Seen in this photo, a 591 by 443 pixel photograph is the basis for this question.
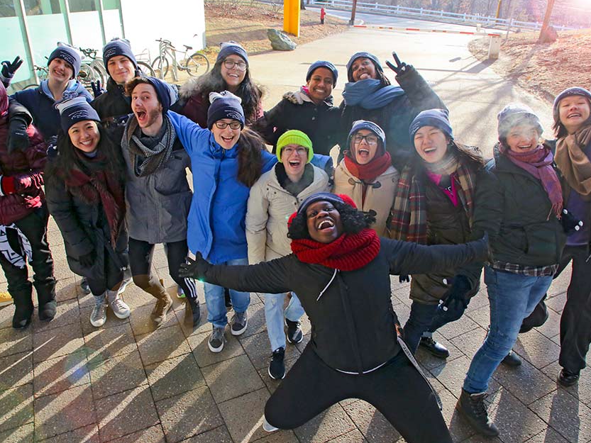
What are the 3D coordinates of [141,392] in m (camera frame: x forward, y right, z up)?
(3.36, -1.11, -1.23)

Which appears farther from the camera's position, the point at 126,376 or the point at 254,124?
the point at 254,124

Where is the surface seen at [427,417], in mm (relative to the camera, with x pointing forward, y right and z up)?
(2591, 718, -1070)

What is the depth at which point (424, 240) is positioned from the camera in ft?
10.3

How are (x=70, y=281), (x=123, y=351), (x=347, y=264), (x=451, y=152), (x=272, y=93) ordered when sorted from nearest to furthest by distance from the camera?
(x=347, y=264)
(x=451, y=152)
(x=123, y=351)
(x=70, y=281)
(x=272, y=93)

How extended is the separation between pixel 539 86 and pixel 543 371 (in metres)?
12.4

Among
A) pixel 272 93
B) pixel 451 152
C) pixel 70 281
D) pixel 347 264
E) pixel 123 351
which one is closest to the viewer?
pixel 347 264

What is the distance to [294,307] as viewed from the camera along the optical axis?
3.77 m

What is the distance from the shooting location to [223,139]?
3281 mm

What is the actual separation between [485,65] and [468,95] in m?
6.13

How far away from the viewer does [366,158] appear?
321cm

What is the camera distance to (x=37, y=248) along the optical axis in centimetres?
389

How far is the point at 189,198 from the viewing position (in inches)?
147

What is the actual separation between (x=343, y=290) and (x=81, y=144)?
2.13m

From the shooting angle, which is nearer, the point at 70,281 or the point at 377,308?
the point at 377,308

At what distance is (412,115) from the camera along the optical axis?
392 centimetres

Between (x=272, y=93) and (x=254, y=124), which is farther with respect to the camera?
(x=272, y=93)

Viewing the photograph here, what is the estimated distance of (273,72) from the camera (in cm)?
1520

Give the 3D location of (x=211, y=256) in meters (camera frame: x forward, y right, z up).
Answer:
(3.52, -0.63, -0.27)

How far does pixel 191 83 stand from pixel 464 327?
324 cm

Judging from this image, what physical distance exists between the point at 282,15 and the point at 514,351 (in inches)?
1244

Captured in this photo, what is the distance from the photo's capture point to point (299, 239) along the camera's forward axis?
2670 mm

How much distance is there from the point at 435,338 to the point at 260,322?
1.50 metres
